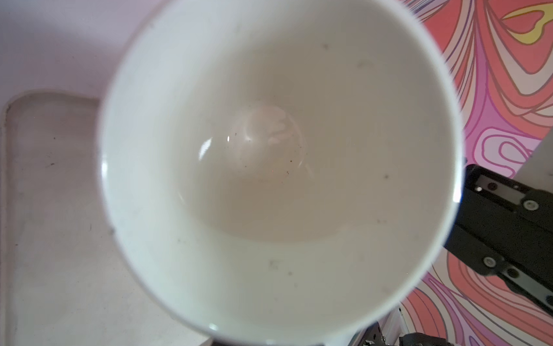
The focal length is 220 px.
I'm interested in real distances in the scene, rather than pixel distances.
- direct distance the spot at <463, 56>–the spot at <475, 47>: 3 cm.
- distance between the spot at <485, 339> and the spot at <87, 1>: 103 cm.
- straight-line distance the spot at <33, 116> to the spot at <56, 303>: 15 cm.
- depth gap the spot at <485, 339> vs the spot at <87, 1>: 34 cm.
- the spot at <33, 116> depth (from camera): 18 cm.
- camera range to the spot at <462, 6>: 62 cm.
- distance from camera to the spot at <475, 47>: 61 cm.
